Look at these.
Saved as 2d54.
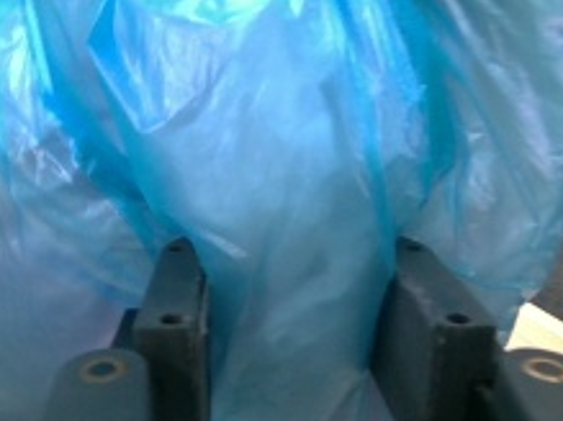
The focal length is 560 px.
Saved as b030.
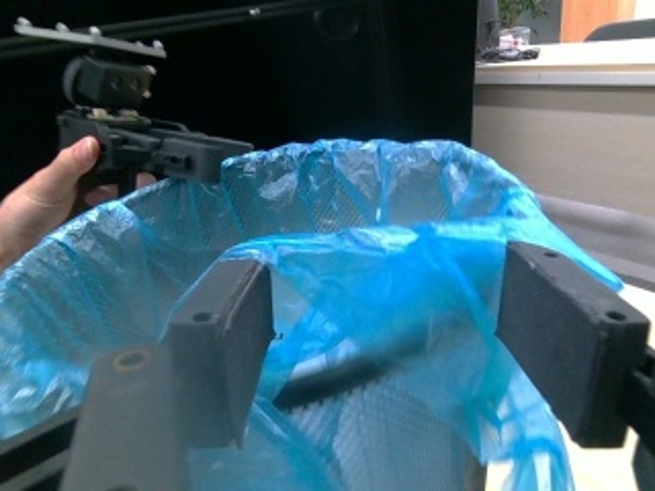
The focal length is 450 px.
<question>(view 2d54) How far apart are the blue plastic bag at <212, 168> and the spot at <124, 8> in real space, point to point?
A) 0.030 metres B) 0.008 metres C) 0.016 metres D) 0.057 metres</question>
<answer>A)</answer>
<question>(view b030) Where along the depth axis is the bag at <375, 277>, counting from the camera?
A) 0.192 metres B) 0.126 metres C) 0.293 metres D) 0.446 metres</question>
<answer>B)</answer>
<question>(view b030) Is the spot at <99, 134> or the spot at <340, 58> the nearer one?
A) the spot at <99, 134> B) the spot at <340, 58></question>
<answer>A)</answer>
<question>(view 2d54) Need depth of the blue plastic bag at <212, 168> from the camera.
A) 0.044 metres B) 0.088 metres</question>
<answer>B)</answer>
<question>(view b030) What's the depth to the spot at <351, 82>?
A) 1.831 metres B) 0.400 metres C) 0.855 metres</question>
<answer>A)</answer>
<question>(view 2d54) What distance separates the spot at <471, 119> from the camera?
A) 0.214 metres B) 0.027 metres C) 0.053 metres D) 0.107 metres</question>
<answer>D)</answer>
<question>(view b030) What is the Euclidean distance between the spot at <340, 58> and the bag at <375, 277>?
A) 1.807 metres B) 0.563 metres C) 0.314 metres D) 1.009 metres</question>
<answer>A)</answer>
